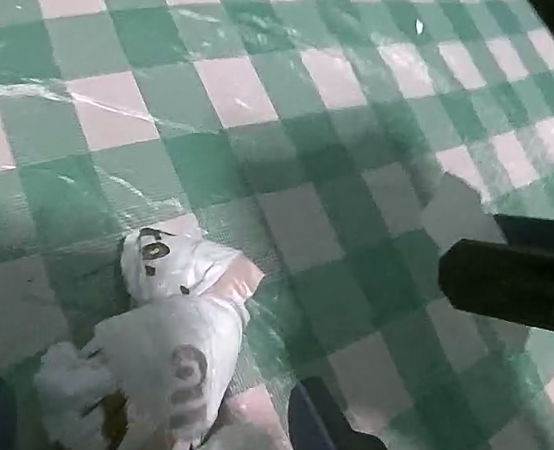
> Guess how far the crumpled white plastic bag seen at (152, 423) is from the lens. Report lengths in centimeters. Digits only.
11.5
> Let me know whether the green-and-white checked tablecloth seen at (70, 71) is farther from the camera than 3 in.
Yes
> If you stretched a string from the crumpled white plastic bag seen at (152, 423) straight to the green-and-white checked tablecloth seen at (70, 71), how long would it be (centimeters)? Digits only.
14.1
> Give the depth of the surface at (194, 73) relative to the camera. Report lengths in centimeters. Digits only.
21.2
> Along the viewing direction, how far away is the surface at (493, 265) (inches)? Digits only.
4.6
